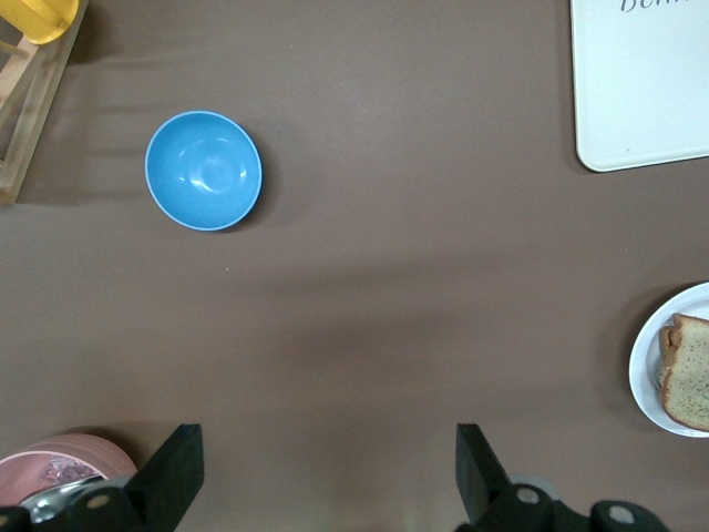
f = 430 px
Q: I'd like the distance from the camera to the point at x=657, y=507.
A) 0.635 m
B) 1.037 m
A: A)
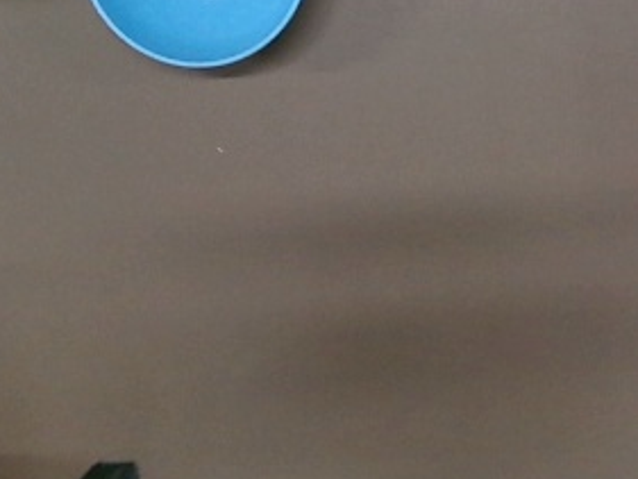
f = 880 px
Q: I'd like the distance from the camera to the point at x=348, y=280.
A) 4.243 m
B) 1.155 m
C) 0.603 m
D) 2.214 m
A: C)
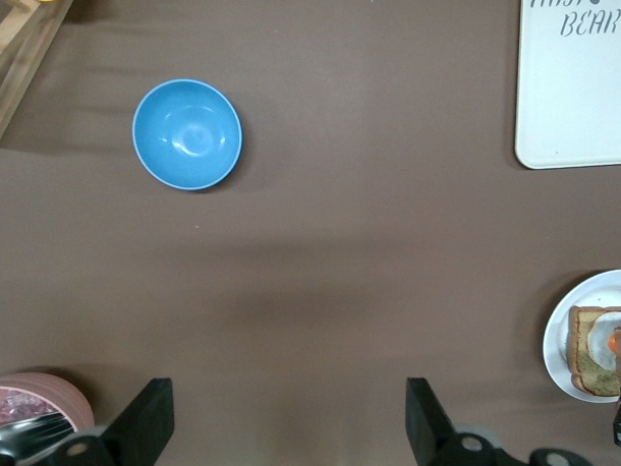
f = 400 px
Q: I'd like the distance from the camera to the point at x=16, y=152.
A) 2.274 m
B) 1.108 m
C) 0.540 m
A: C)
